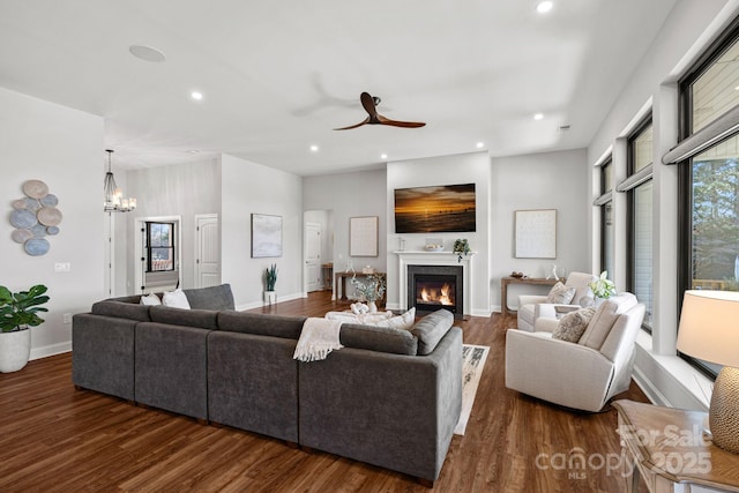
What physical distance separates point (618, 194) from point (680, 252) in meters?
1.74

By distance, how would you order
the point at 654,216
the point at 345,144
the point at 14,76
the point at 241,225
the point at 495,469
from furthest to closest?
the point at 241,225 → the point at 345,144 → the point at 14,76 → the point at 654,216 → the point at 495,469

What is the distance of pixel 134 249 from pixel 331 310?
4.64 metres

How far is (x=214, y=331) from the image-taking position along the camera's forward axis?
261 centimetres

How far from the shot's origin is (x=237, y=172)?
709cm

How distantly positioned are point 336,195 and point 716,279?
710cm

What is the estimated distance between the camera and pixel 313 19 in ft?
8.87

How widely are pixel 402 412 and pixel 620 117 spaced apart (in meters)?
4.13

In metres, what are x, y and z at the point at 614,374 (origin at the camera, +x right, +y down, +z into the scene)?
(1.84, 0.96, 2.68)

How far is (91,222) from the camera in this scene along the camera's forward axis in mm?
4664

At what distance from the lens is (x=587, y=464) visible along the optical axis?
219 centimetres

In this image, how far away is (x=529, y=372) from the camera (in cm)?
299

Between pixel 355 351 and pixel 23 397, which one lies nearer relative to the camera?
pixel 355 351

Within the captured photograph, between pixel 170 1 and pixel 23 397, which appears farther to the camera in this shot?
pixel 23 397

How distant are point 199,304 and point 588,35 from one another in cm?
468

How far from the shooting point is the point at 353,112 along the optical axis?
4.59m

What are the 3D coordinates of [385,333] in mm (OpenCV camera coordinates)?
(94, 521, 2143)

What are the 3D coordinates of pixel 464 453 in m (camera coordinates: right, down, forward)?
(0.62, 1.34, 2.30)

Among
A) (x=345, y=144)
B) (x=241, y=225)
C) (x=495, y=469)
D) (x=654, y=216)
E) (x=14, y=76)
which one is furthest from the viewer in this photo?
(x=241, y=225)

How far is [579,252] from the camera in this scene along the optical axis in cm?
638

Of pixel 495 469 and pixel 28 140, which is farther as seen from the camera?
pixel 28 140

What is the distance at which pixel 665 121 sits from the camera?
9.25ft

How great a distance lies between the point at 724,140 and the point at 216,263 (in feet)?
24.2
